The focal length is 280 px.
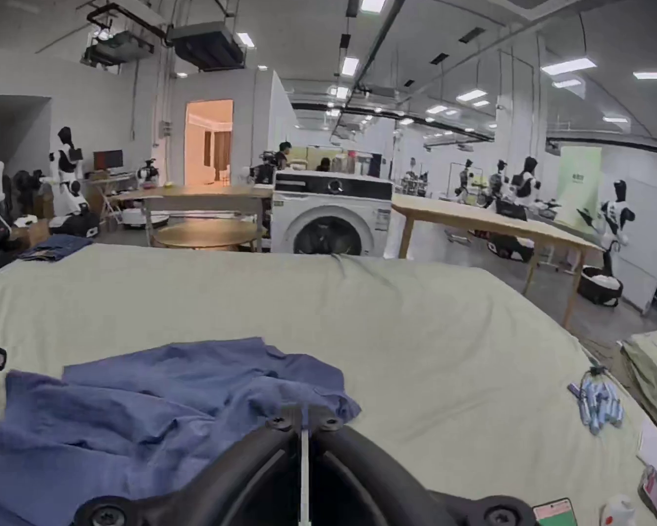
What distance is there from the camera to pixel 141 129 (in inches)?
182.40

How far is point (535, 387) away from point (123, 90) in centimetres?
726.3

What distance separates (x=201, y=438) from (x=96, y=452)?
0.449 feet

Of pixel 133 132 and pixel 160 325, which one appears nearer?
pixel 160 325

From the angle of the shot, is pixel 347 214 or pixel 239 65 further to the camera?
pixel 239 65

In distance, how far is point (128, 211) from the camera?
3222 mm

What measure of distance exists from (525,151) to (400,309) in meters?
6.763

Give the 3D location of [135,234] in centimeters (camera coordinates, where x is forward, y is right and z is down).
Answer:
(311.8, -255.7, -42.9)

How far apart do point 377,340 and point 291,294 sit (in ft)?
0.822

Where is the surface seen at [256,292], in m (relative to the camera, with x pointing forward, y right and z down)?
(0.670, -0.178, 0.071)

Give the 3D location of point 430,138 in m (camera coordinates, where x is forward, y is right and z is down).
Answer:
(7.010, 2.863, -3.475)

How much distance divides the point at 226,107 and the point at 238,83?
0.687 meters

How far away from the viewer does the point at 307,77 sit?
712.8 cm

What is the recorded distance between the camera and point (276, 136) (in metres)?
6.405

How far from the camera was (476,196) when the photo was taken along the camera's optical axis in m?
5.955

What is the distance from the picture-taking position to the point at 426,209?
4.456 feet

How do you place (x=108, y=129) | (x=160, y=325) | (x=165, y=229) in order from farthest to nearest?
(x=108, y=129) > (x=165, y=229) > (x=160, y=325)

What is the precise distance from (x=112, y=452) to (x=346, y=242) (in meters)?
1.343

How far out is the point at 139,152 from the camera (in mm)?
4770

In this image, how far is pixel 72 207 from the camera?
8.287 ft

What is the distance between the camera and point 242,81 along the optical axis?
205.95 inches

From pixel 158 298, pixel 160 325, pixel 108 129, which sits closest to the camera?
pixel 160 325

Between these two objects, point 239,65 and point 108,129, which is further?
point 239,65
